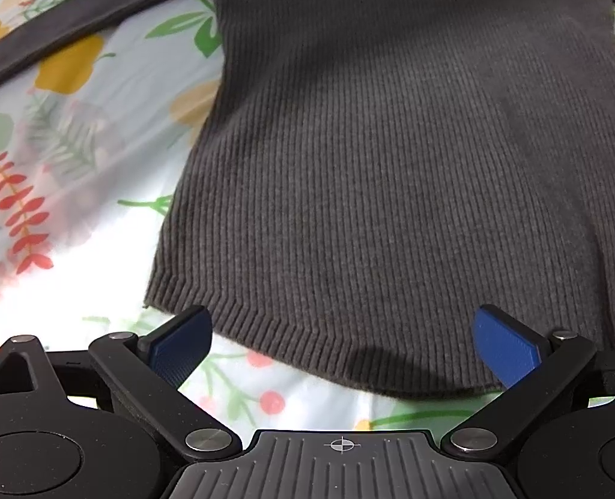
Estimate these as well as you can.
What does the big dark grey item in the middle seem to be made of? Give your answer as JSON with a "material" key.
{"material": "ribbed knit fabric"}
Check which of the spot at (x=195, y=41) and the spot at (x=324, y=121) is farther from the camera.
The spot at (x=195, y=41).
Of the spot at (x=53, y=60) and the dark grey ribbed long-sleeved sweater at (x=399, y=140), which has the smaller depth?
The dark grey ribbed long-sleeved sweater at (x=399, y=140).
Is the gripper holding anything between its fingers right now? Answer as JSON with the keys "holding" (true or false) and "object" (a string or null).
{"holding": false, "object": null}
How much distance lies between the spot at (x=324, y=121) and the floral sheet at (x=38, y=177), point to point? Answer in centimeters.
21.0 cm.
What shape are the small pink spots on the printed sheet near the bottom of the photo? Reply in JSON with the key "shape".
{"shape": "round"}
